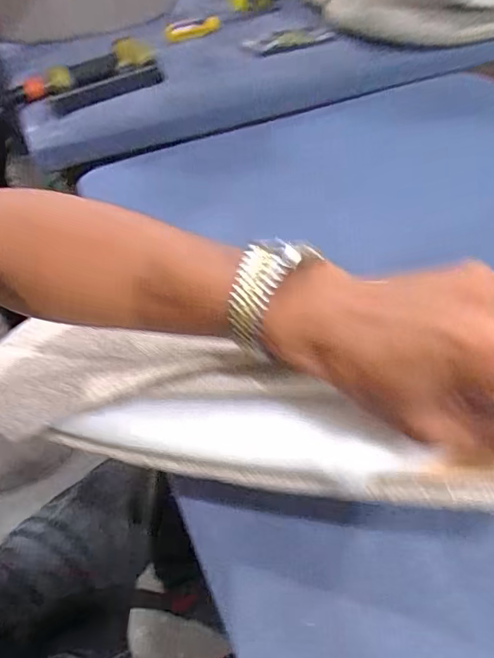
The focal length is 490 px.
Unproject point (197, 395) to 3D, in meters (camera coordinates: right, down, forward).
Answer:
(-0.030, 0.040, 0.296)

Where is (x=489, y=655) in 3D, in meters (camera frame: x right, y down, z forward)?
(0.140, 0.189, 0.283)

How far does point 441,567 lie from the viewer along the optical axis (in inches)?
12.51

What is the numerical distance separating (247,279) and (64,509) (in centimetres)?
46.9

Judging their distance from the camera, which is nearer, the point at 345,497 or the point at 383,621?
the point at 345,497

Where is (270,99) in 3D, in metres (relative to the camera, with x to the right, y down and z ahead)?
(0.038, -0.379, 0.809)

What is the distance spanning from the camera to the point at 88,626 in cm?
49.6

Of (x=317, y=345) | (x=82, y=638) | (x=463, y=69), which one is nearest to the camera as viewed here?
(x=317, y=345)

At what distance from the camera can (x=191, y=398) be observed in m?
0.298

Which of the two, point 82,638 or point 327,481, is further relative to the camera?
point 82,638

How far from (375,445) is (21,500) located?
114.4 centimetres

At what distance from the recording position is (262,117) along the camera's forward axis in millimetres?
789

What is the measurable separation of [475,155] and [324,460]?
2.113ft

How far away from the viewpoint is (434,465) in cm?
23.7

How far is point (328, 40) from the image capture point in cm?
88.8

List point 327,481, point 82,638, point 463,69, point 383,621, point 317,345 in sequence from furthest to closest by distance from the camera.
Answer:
point 463,69
point 82,638
point 383,621
point 327,481
point 317,345

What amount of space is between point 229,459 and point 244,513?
0.307ft

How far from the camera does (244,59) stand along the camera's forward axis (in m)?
0.959

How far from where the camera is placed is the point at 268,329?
0.234m

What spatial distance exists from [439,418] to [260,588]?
188 mm

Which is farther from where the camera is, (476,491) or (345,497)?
(345,497)

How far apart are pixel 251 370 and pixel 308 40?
2.928ft

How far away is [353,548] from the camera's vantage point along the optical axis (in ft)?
1.088
